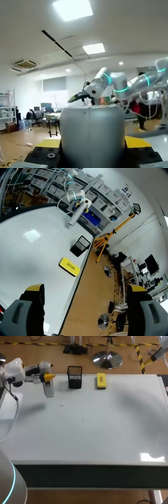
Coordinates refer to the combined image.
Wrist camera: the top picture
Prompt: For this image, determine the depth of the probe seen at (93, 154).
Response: About 0.067 m from the camera.

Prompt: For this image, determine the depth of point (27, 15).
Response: About 1.656 m from the camera.

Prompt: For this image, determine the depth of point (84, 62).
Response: About 4.298 m from the camera.

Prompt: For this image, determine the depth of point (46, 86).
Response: About 5.407 m from the camera.

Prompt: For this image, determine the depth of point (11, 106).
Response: About 4.057 m from the camera.

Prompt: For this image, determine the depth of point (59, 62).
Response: About 4.315 m from the camera.

